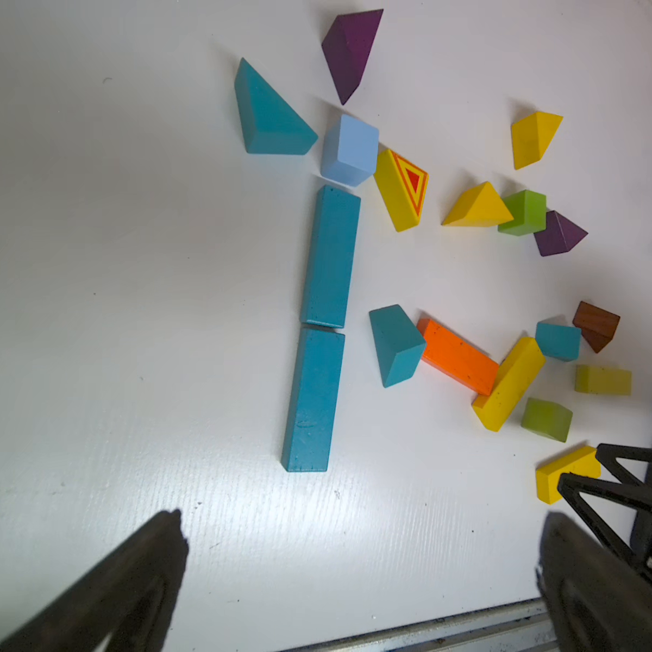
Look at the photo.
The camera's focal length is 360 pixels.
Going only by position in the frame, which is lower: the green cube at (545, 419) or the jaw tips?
the jaw tips
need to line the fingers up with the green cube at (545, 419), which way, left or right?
right
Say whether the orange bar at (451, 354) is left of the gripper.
no
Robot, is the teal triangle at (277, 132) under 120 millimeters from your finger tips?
no
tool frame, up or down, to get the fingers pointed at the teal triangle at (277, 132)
up
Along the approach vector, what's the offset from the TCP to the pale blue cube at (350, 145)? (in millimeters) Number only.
203
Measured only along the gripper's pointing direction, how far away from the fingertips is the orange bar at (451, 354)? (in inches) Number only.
7.8
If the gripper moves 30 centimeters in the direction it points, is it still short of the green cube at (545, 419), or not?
no
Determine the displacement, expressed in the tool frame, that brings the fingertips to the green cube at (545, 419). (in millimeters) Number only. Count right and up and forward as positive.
176, -145, 210
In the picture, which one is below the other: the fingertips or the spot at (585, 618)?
the spot at (585, 618)
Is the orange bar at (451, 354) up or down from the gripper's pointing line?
down
